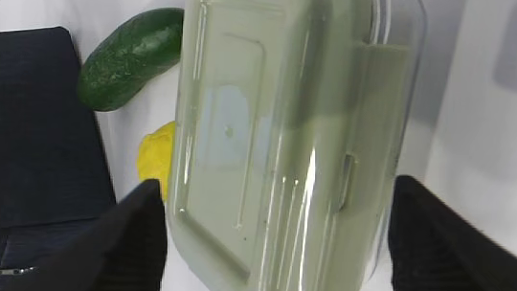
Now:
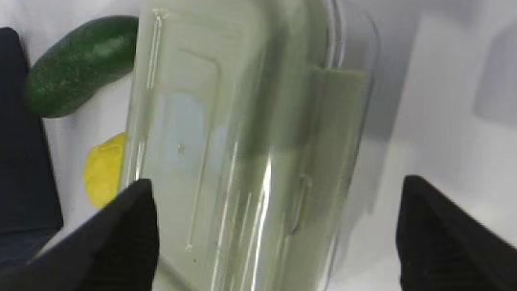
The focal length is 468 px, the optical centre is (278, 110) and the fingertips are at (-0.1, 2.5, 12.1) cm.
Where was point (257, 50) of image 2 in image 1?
[300, 28]
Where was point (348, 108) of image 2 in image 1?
[393, 85]
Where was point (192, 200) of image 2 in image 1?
[241, 181]
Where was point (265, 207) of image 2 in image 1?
[312, 185]
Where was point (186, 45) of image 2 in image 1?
[230, 29]
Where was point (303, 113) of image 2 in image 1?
[348, 90]
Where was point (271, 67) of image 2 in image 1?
[315, 45]
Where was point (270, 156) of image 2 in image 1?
[316, 135]
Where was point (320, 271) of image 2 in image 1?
[368, 249]
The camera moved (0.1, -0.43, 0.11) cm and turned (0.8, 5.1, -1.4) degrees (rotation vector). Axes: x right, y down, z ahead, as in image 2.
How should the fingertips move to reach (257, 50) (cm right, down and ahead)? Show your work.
In image 1: (300, 28)
Lens distortion: small
Corrected for the turn = (300, 28) rotated by (-0.8, -5.1, 1.4) degrees = (260, 35)
Shift in y = 35 - 50 = -15 px
Pixels from centre = 35 - 110 = -75 px
Depth = (focal length * move down - pixels from centre * move ahead) / shift = (468 * (-0.43) - (-75) * 0.11) / (-15) = (-201.24 - (-8.25)) / (-15) = -192.99 / (-15) = 12.9 cm
Right of the camera = (x - centre x) * depth / focal length = (257 - 278) * 12.9 / 468 = -0.6 cm
Down from the camera = (y - centre y) * depth / focal length = (50 - 110) * 12.9 / 468 = -1.7 cm
From the fingertips = (right, down, depth) - fingertips = (-0.6, -1.7, 12.9) - (-0.1, 2.5, 12.1) = (-0.5, -4.2, 0.8) cm
Between the fingers? no
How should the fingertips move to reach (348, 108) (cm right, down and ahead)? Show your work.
In image 1: (393, 85)
Lens distortion: small
Corrected for the turn = (393, 85) rotated by (-0.8, -5.1, 1.4) degrees = (350, 94)
Shift in y = 94 - 108 = -14 px
Pixels from centre = 94 - 110 = -16 px
Depth = (focal length * move down - pixels from centre * move ahead) / shift = (468 * (-0.43) - (-16) * 0.11) / (-14) = (-201.24 - (-1.76)) / (-14) = -199.48 / (-14) = 14.2 cm
Right of the camera = (x - centre x) * depth / focal length = (348 - 278) * 14.2 / 468 = 2.1 cm
Down from the camera = (y - centre y) * depth / focal length = (108 - 110) * 14.2 / 468 = -0.1 cm
From the fingertips = (right, down, depth) - fingertips = (2.1, -0.1, 14.2) - (-0.1, 2.5, 12.1) = (2.2, -2.6, 2.1) cm
Between the fingers? no
